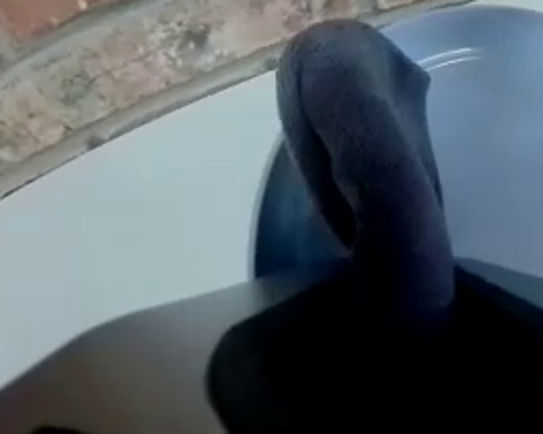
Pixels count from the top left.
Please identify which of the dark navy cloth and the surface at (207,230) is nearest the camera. the dark navy cloth
